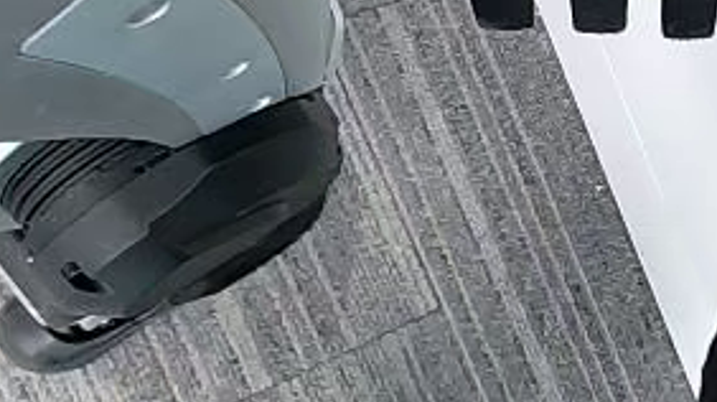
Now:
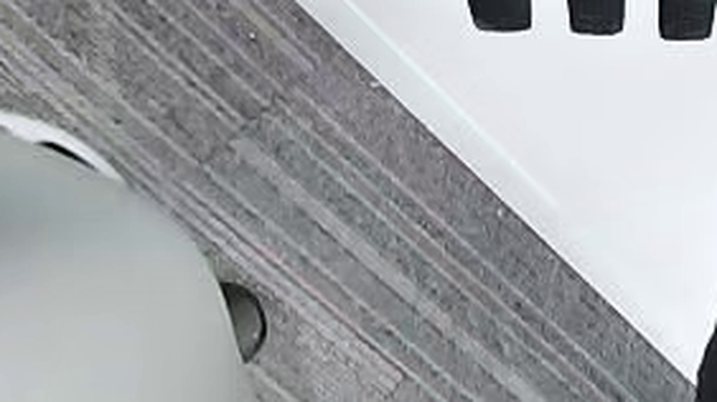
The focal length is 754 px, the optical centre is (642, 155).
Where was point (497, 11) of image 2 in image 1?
on the gripper
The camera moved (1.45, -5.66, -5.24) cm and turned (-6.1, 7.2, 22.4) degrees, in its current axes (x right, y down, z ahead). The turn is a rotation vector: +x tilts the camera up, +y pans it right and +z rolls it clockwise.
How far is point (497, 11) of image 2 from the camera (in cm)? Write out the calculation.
In image 1: it moves with the camera, so can't triangulate
Estimated depth ≈ 13.6 cm
